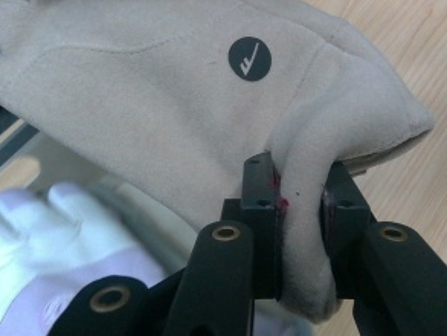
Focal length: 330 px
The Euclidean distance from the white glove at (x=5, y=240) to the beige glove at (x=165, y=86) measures 6.1 inches.
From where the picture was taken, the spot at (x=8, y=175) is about 10.9 inches away.
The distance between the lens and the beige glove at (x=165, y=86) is 5.7 inches.
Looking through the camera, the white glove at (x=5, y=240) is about 8.6 inches away.
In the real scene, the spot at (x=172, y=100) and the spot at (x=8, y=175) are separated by 7.9 inches, point to point.
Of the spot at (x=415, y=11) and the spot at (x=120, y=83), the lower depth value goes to the spot at (x=120, y=83).
